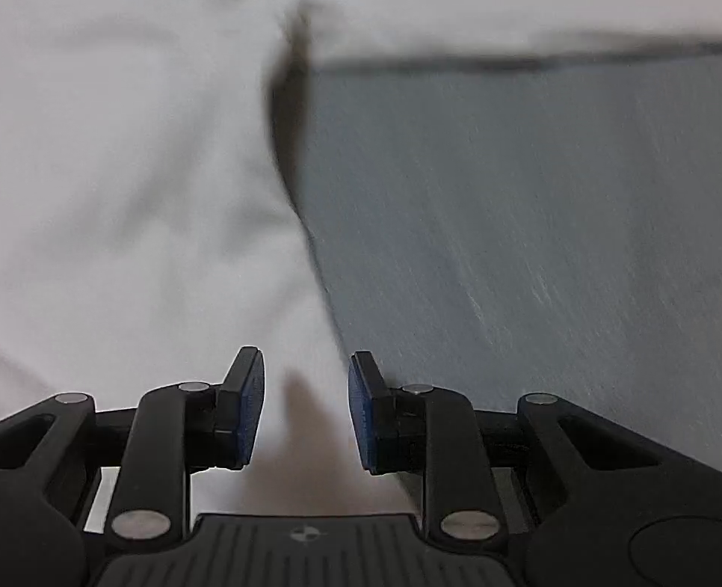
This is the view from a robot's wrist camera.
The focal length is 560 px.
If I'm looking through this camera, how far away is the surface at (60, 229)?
about 210 mm

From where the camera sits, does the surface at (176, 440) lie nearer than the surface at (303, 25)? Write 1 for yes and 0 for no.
1

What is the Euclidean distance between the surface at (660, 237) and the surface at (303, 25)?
about 195 mm

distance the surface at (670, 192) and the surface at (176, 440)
about 226 mm

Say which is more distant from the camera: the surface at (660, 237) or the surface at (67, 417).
the surface at (660, 237)

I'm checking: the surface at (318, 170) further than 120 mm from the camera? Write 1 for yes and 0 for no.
1

